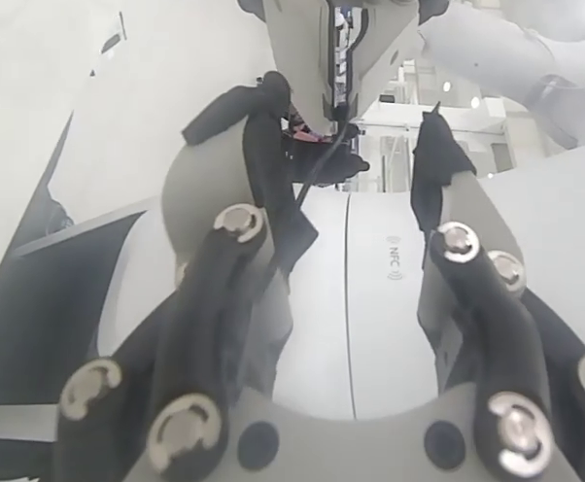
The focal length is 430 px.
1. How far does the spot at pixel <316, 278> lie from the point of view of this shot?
37 cm
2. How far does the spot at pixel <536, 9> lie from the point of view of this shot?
446 cm
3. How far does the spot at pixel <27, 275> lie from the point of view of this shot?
64 cm
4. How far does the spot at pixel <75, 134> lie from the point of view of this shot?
159 cm
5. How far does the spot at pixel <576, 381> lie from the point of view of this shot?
7 cm
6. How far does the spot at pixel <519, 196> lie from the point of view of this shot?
38 cm
